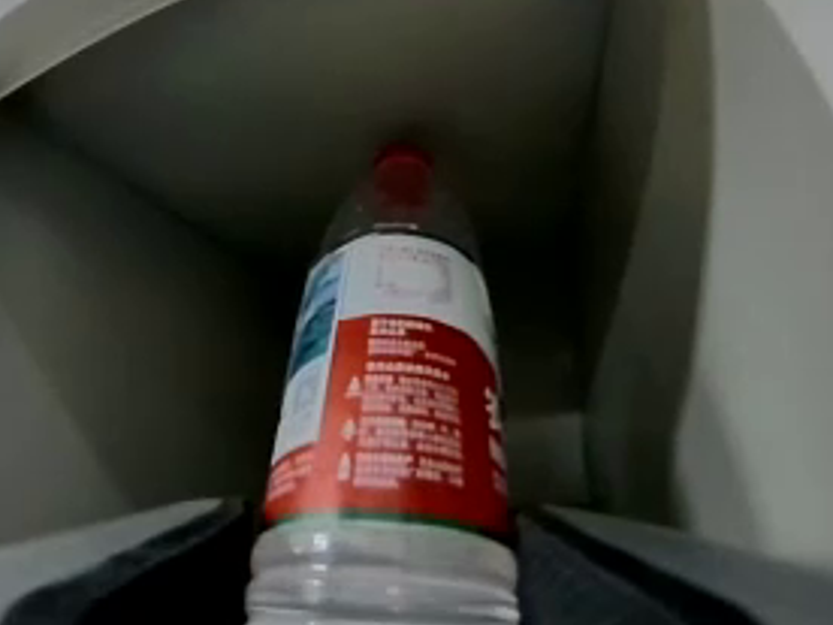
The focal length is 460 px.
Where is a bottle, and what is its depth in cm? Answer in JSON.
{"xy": [384, 566], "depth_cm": 8.0}
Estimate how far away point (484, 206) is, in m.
0.337
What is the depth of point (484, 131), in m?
0.248
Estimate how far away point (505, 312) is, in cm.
44.3
